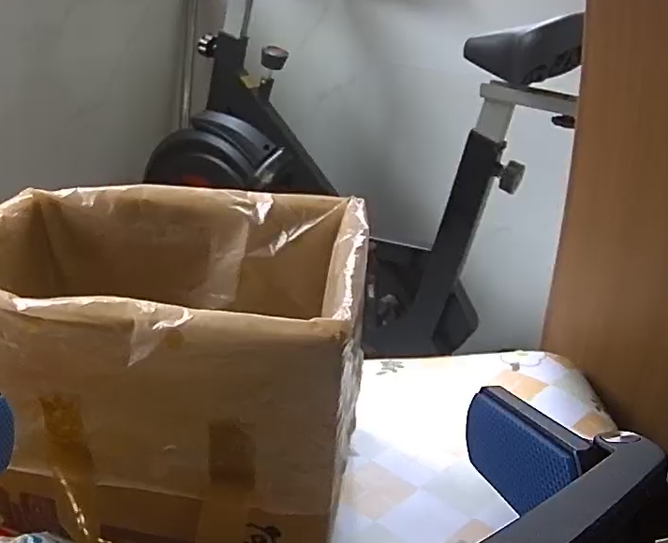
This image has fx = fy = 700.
Q1. How far is point [63, 4] from me, looking through this camera in inches? Round it. Leave out the unit.
A1. 55

Q2. How far does the camera sit from point [180, 73] in inches? Round it. Leave out the unit.
A2. 68

Q3. Between point [377, 380] and point [103, 343], what's closest to the camera?
A3. point [103, 343]

Q4. Let me know whether point [657, 8] is farther from the camera than 33 inches.
A4. No.

Q5. Compute the depth of point [546, 23] in camera coordinates. [inches] Round it. Leave out the unit.
A5. 36

